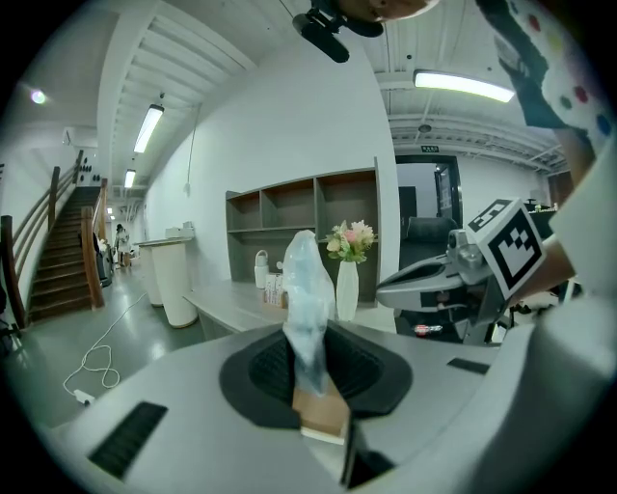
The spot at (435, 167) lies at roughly 2.694 m from the camera.
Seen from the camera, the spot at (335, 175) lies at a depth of 0.561 m.
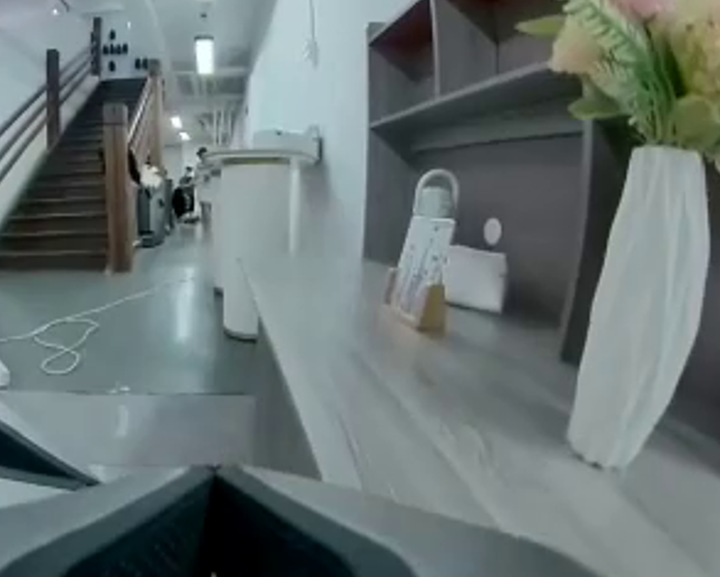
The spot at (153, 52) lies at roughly 3.198 m from the camera.
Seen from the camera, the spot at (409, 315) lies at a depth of 0.532 m.
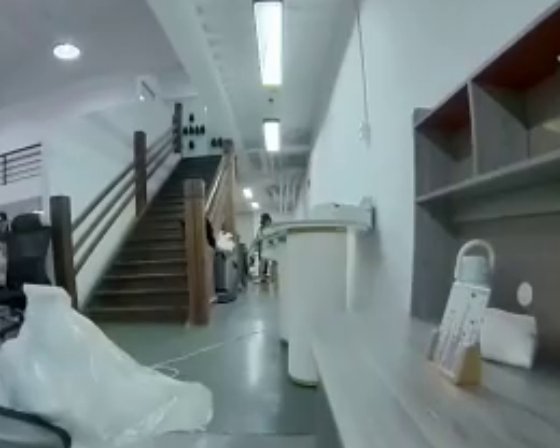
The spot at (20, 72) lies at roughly 3.632 m from the camera.
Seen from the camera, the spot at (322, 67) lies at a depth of 3.425 m.
